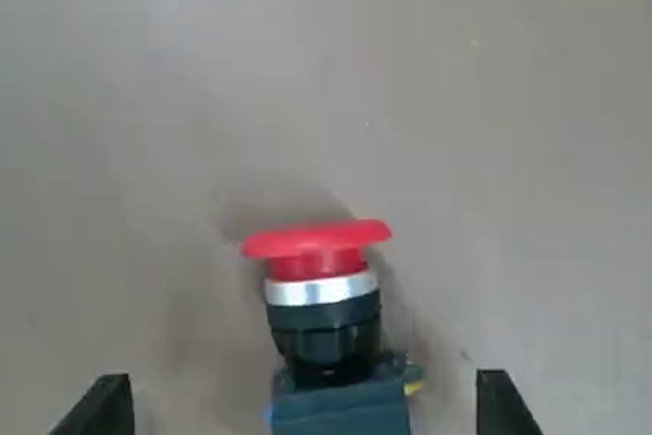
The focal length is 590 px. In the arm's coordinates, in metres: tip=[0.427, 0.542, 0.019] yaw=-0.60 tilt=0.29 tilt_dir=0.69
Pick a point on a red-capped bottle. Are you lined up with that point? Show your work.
Red-capped bottle: at (322, 322)
Going straight down, the gripper lands at: (309, 376)
Error right in the picture: about 0.002 m
Error up in the picture: about 0.016 m
Picture right, in the arm's axes = (cos(yaw), sin(yaw)) = (cos(-0.60), sin(-0.60)) = (0.825, -0.565)
Picture up, in the arm's axes = (-sin(yaw), cos(yaw)) = (0.565, 0.825)
Move = error right * picture right + error up * picture up = 0.002 * (0.825, -0.565) + 0.016 * (0.565, 0.825) = (0.011, 0.012) m
Goal = tip + move = (0.427, 0.542) + (0.011, 0.012) = (0.438, 0.554) m
Distance to move = sqrt(0.011^2 + 0.012^2) = 0.016 m
Lined up (within 0.02 m)? 0.016 < 0.02, so yes
